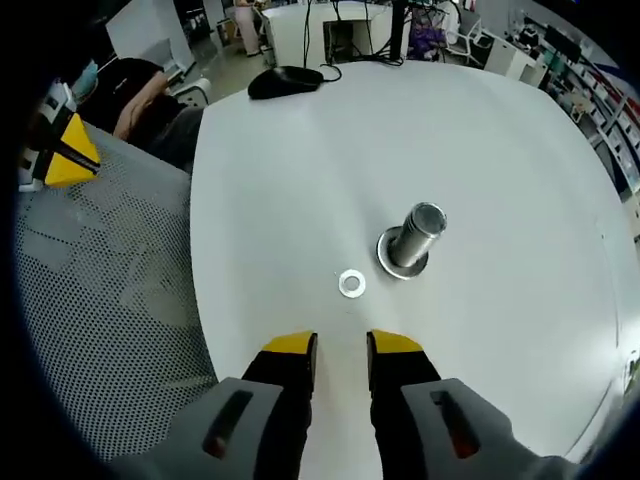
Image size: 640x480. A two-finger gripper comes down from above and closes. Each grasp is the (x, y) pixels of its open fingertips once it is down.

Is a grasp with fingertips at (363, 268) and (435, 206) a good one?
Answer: Yes

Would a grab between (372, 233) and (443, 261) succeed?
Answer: Yes

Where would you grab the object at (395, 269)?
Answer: [[386, 219], [435, 269]]

